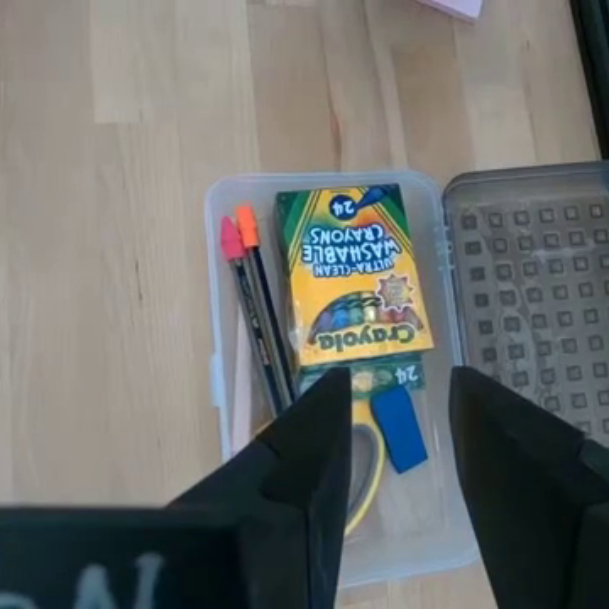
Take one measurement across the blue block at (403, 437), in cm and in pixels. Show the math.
Real span ≈ 4.8 cm
Opposite edges: (386, 390), (414, 466)
Span in the image = √((414 − 386)² + (466 − 390)²) = 81 px
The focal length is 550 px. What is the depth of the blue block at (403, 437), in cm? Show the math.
Depth = focal length × real span ÷ span in the image = 550 × 4.8 ÷ 81 = 32.6 cm
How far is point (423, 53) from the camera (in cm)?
37.6
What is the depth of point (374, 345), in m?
0.29
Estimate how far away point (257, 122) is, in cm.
34.0
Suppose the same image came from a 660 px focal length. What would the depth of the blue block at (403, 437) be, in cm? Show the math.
Depth = focal length × real span ÷ span in the image = 660 × 4.8 ÷ 81 = 39.1 cm
